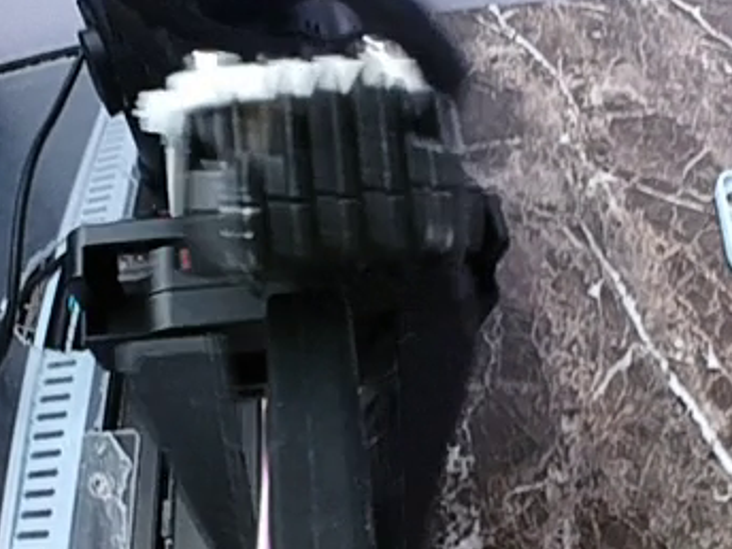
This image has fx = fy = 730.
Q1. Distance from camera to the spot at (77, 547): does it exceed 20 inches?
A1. no

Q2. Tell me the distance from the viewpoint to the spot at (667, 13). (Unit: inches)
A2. 21.3 inches

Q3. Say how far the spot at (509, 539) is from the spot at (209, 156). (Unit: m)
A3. 0.248 metres

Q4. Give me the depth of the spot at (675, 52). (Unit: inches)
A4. 19.8 inches

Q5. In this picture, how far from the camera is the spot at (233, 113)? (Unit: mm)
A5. 80 millimetres

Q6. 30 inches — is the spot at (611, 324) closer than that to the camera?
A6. yes

